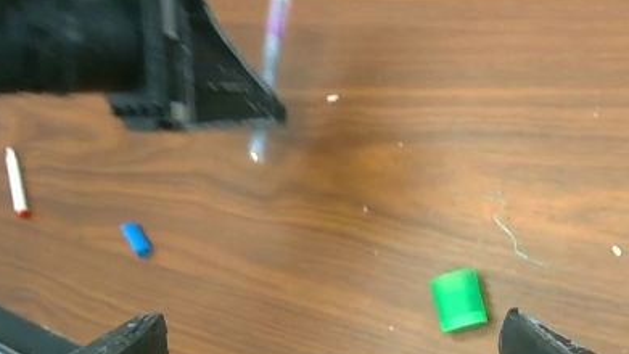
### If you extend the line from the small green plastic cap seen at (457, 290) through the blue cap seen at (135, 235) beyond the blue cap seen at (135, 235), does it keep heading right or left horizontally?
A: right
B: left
B

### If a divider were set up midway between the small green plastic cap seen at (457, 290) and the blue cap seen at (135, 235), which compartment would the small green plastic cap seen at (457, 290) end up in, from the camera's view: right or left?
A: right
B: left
A

